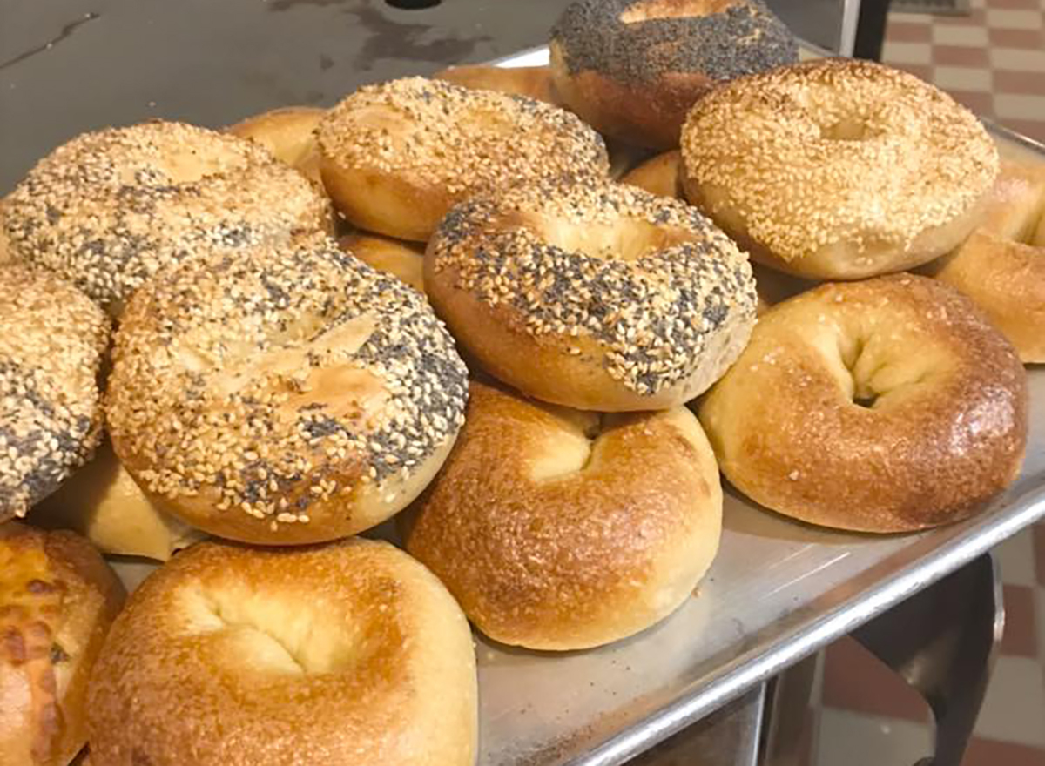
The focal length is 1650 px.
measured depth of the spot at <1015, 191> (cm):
65.4
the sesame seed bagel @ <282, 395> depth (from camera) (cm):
50.6
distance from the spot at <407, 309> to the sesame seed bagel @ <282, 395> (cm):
5.4
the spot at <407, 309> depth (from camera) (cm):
53.5
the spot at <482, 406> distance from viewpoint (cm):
56.0
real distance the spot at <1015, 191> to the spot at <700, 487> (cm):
20.9
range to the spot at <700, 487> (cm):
54.2
